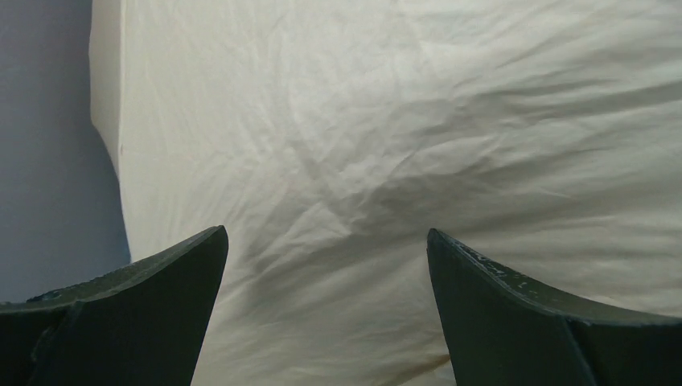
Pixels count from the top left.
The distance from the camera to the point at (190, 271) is 11.2 centimetres.
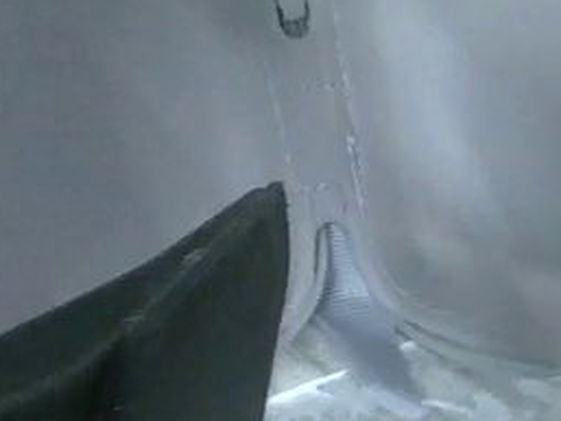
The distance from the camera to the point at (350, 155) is 22.7 centimetres.
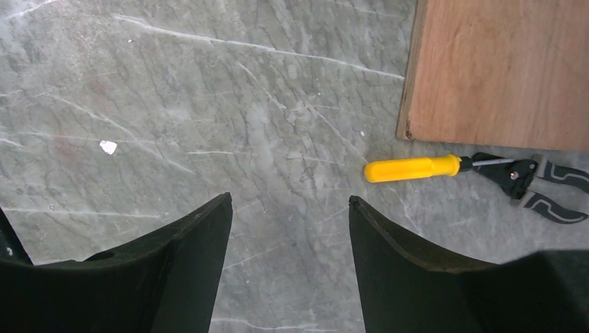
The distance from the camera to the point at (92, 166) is 19.7 centimetres.
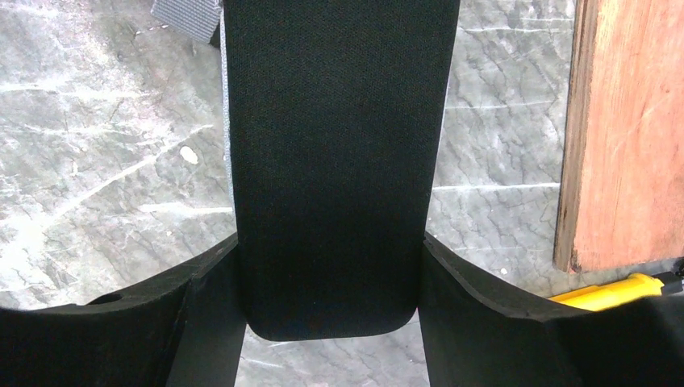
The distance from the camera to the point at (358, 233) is 11.6 centimetres.
